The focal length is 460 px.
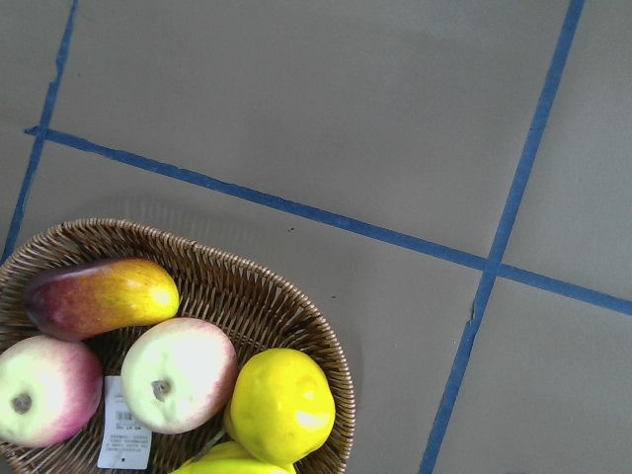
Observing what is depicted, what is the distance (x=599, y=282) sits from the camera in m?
0.339

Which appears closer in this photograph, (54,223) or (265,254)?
(265,254)

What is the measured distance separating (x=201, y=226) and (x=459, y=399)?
248 mm

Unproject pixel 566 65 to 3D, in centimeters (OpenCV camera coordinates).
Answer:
(18.6, -12.7, 34.1)

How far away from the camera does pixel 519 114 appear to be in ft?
1.135

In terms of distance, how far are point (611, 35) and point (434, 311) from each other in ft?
0.800

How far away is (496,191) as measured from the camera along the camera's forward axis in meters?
0.349

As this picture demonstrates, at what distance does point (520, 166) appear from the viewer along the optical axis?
0.346 meters

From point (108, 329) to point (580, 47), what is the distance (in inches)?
16.09

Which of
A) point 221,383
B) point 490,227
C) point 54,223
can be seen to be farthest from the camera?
point 54,223

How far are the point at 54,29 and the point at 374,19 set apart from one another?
0.920 ft

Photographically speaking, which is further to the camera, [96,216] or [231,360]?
[96,216]

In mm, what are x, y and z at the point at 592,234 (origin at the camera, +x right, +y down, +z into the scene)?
(205, -1, 339)

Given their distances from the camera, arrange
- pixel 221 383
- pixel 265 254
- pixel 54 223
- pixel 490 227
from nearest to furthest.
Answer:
1. pixel 221 383
2. pixel 490 227
3. pixel 265 254
4. pixel 54 223

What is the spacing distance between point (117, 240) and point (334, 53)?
227 mm

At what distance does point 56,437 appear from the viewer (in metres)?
0.328

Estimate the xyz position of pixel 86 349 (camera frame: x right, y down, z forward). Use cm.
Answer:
(-18.0, 8.8, 35.5)

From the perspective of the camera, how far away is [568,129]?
1.118 feet

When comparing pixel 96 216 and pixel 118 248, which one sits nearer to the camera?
pixel 118 248

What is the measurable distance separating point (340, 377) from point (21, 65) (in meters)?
0.387

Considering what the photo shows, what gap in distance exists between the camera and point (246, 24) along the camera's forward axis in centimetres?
37.6

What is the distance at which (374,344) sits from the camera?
0.362 m

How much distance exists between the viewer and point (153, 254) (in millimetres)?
362
